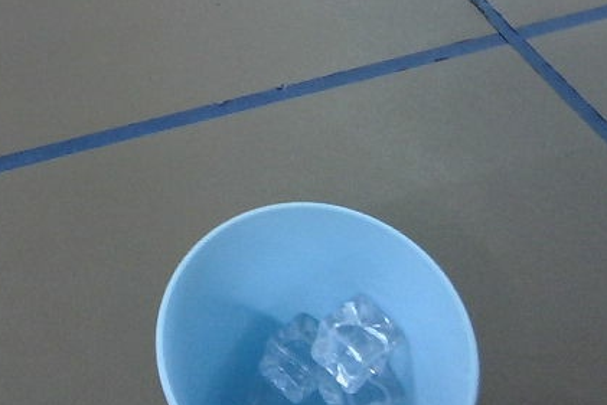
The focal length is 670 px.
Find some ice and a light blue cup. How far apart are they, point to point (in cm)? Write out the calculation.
Ice: at (355, 342), depth ≈ 19.7 cm
Light blue cup: at (278, 263), depth ≈ 19.8 cm
Gap in the image plane ≈ 3.2 cm
Depth gap = 19.8 - 19.7 = 0.1 cm
Straight-line distance = √(gap in the image plane² + depth gap²) = √(3.2² + 0.1²) = 3.2 cm
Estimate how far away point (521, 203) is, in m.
0.29
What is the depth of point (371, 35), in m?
0.37
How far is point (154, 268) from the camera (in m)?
0.27
